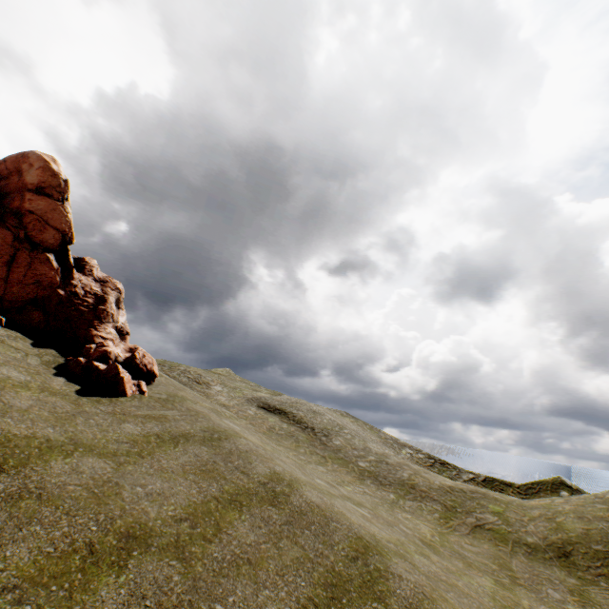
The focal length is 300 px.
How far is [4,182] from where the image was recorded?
544 inches

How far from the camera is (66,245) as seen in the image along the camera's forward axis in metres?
14.8

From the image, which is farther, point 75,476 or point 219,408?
point 219,408

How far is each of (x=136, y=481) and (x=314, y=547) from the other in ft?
15.2

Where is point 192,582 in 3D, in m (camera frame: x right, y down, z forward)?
(-2.05, 5.10, 5.57)

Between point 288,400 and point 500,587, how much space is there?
2725 cm

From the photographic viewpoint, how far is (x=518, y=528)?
19.2 metres

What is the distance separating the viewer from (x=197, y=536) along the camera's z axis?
21.6ft

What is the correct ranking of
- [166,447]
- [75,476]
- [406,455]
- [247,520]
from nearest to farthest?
[75,476] < [247,520] < [166,447] < [406,455]

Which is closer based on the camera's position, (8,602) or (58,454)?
(8,602)

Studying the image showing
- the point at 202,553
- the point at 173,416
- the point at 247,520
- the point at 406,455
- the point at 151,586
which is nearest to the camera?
the point at 151,586

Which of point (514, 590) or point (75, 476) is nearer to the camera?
point (75, 476)

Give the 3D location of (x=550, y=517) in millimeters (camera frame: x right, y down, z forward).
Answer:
(16144, 13958, 19984)

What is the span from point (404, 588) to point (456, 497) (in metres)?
19.2

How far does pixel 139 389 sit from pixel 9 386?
4256 mm

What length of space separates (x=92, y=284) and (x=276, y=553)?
1572 centimetres

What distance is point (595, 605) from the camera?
1319cm

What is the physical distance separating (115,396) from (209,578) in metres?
7.73

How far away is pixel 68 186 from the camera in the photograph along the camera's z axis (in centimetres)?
1448

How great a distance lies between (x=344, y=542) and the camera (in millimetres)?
7926

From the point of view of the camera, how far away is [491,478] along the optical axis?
41.8 metres

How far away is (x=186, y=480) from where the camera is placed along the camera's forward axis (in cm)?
820

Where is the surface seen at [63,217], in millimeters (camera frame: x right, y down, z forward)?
(-11264, -4066, 14219)
